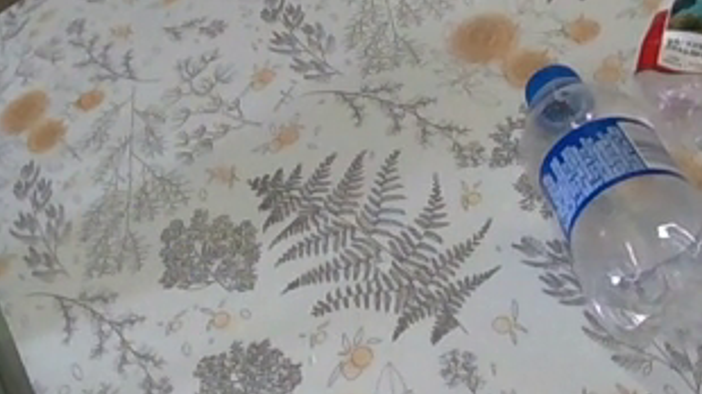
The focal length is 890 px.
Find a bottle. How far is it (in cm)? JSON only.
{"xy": [657, 259], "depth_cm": 33.1}
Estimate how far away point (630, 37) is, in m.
0.489
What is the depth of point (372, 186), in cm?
48.0
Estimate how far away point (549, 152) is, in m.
0.395
